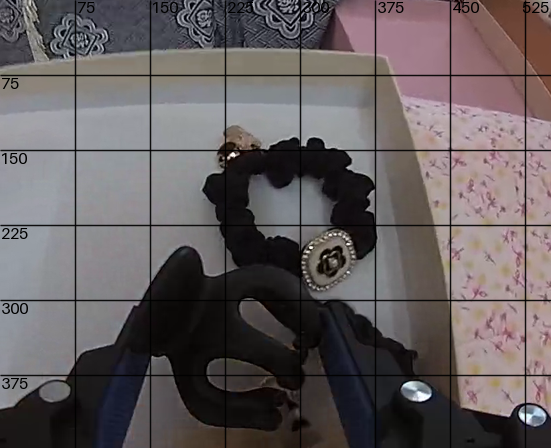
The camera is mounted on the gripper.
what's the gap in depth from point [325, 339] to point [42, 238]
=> By about 5.4 cm.
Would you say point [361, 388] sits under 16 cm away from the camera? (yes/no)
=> Yes.
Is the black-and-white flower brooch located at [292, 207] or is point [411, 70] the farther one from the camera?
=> The farther one is point [411, 70].
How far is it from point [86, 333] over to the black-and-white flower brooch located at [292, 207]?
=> That's roughly 9.7 cm.
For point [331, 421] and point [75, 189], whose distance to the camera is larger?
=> Point [75, 189], by depth.
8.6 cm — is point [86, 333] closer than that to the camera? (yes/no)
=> No.
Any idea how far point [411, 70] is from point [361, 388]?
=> That's roughly 35.8 cm.
